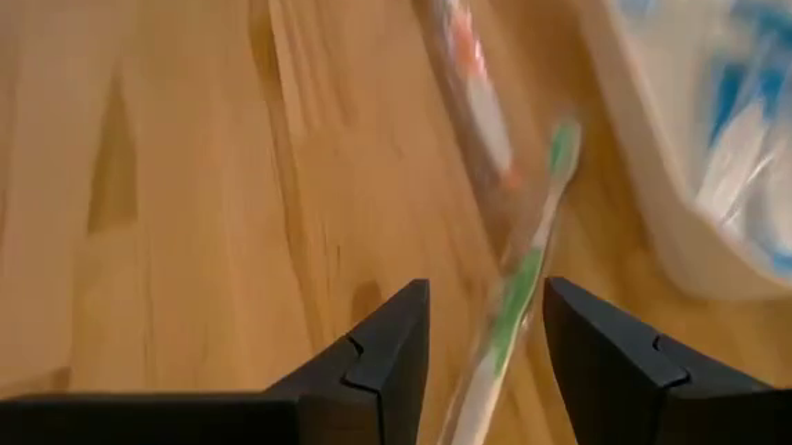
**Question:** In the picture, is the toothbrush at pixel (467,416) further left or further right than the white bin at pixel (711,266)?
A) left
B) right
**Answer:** A) left

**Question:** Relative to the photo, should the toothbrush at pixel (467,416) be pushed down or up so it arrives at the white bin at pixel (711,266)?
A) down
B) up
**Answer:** B) up

